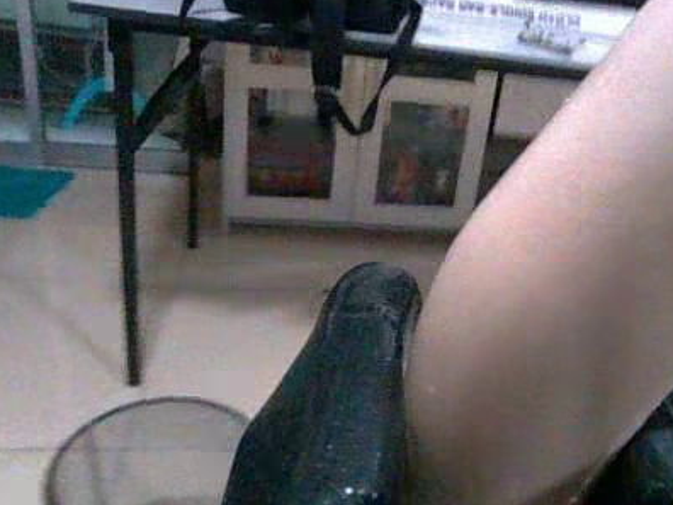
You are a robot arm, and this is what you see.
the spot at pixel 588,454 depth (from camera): 6 centimetres.
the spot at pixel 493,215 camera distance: 6 centimetres.
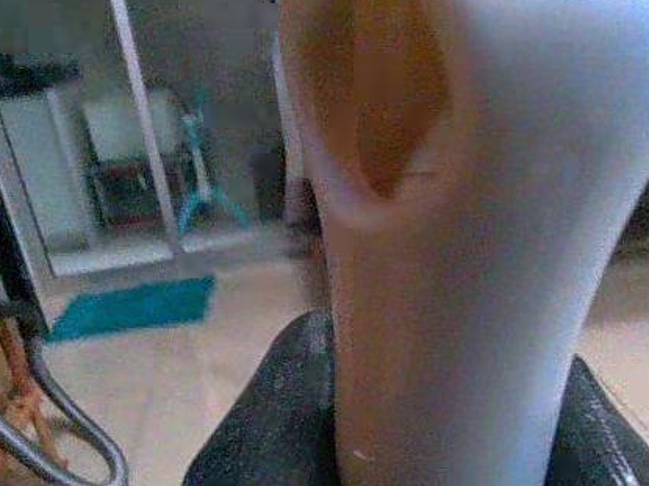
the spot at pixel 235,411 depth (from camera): 7 centimetres.
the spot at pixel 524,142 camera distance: 5 centimetres.
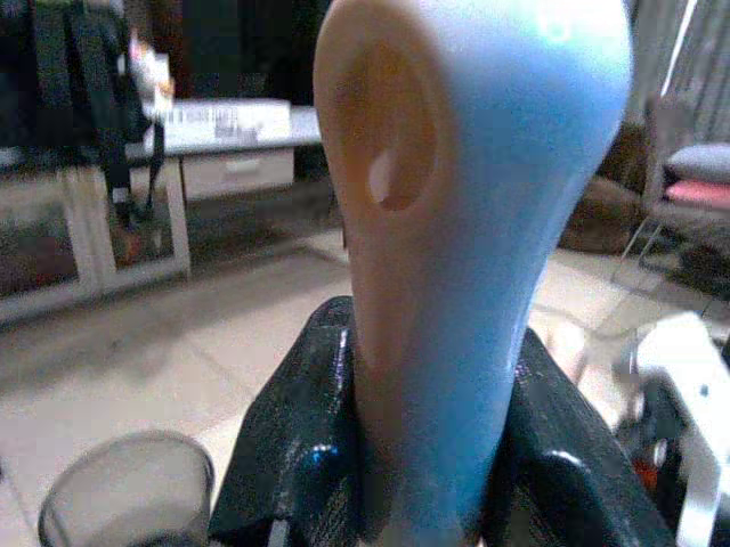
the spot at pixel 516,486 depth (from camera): 6 centimetres.
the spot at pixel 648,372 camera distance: 16 centimetres.
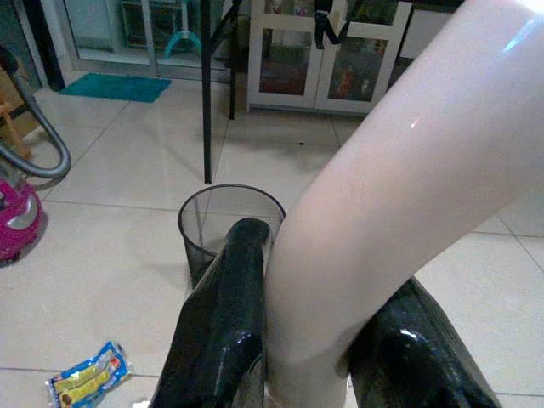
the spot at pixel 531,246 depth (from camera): 107 centimetres.
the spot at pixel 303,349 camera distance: 7 centimetres.
